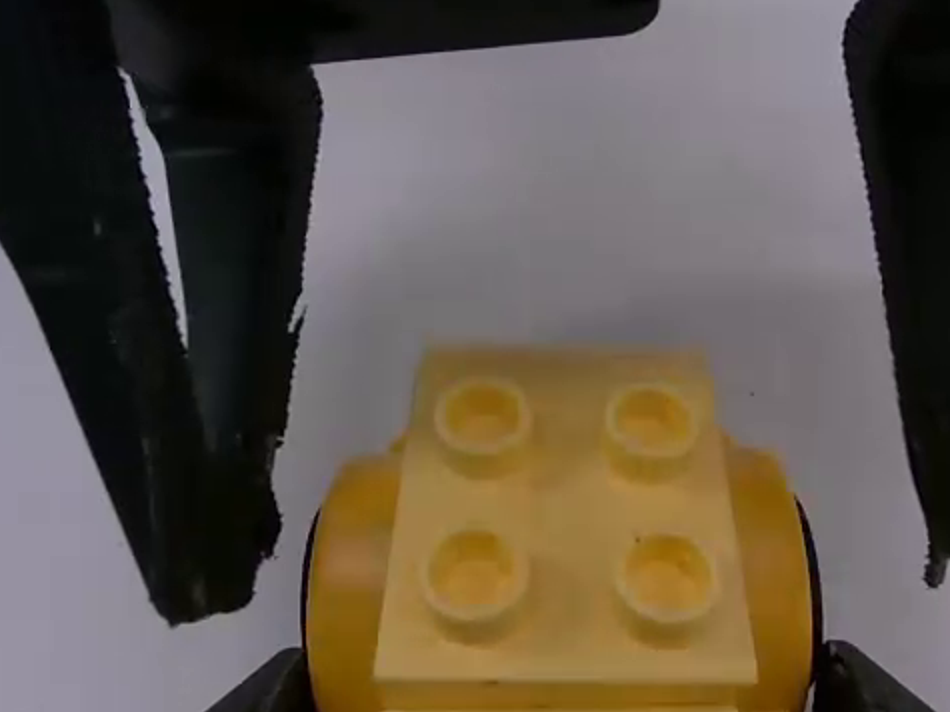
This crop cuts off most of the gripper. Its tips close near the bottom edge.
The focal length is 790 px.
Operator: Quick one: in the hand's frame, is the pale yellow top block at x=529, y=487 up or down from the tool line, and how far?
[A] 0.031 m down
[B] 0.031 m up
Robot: [B]
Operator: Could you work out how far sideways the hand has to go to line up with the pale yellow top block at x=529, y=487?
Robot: 0.004 m to the left.
